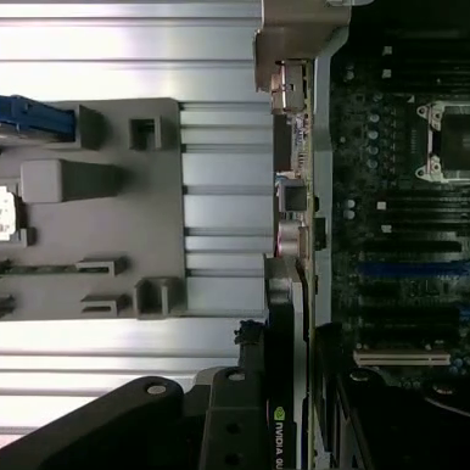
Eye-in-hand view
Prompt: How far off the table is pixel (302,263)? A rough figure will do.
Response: It's 0.30 meters up.

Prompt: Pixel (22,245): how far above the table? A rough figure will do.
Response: It's 0.02 meters up.

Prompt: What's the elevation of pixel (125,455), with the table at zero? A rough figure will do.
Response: It's 0.37 meters up.

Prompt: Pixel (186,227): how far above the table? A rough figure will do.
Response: Its height is 0.00 meters.

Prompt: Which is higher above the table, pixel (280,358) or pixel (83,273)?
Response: Pixel (280,358) is higher.

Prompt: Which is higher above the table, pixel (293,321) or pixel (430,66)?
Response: Pixel (293,321) is higher.

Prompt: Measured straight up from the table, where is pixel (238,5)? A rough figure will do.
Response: Its height is 0.00 meters.

